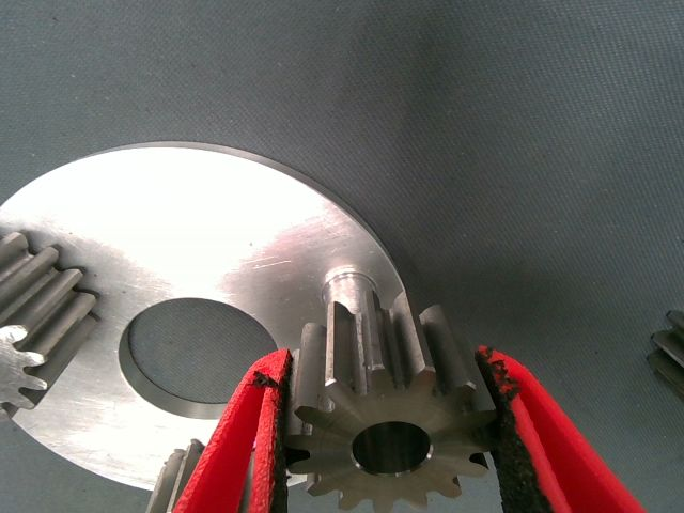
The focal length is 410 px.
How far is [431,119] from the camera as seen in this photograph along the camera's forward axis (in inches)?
4.35

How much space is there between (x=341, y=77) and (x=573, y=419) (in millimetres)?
161

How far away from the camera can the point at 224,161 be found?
10.5 cm

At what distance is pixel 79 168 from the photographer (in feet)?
0.34

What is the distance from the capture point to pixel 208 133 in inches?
4.26

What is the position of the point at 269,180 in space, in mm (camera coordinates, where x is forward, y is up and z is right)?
(108, 19, -21)

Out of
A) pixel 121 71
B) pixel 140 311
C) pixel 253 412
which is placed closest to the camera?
pixel 253 412

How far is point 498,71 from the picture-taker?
0.11 metres

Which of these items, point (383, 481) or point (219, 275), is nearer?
point (383, 481)

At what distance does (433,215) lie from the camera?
0.12 metres

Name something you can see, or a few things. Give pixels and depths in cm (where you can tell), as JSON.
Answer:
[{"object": "smaller gear", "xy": [385, 428]}, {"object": "plate", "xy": [202, 245], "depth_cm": 11.4}, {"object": "bare peg", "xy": [348, 286], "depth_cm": 11.7}]

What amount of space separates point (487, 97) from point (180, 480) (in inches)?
5.88

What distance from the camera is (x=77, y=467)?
16.3cm

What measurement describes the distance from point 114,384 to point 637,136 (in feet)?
0.59

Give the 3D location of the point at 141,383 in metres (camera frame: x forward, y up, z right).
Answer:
(0.141, -0.046, -0.072)

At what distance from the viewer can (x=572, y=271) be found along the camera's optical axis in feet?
0.45

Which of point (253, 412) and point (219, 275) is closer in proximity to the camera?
point (253, 412)

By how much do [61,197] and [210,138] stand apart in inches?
1.62
